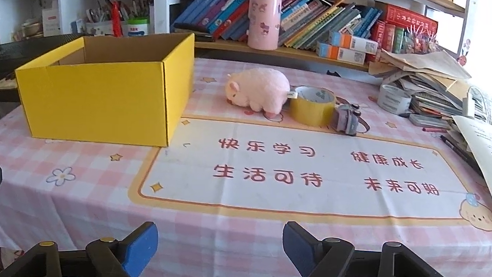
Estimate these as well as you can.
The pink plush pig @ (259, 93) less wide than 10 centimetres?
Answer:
yep
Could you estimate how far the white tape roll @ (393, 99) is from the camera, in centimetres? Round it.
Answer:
52 centimetres
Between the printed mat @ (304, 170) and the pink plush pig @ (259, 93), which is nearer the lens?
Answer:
the printed mat
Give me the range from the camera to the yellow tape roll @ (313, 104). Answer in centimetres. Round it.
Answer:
43 centimetres
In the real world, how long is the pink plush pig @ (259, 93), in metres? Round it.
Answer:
0.11 metres
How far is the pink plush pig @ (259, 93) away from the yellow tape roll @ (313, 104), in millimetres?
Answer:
90 millimetres
